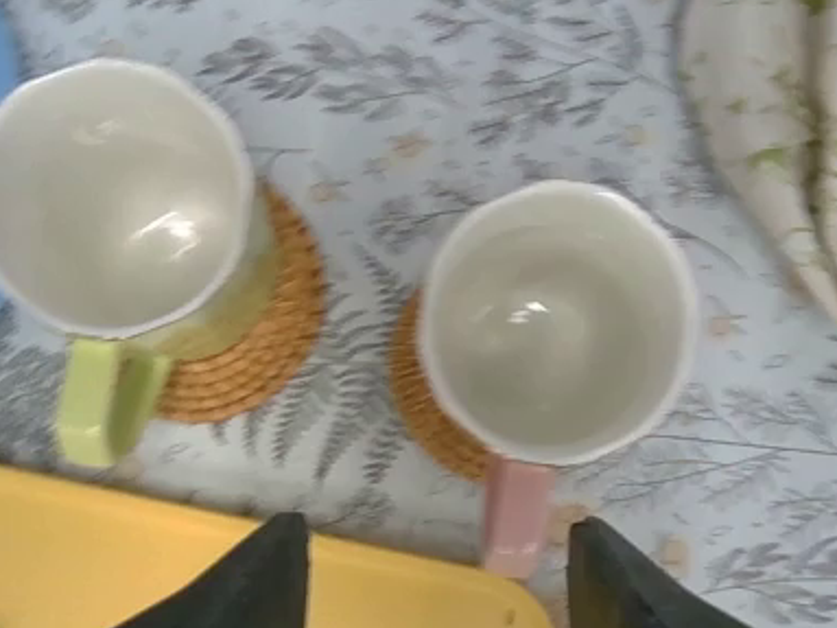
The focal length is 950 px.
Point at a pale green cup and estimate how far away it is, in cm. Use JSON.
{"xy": [114, 204], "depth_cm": 35.1}
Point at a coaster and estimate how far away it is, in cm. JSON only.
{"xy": [217, 388], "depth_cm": 38.6}
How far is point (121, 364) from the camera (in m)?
0.288
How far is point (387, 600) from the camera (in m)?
0.385
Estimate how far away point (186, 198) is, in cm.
37.7
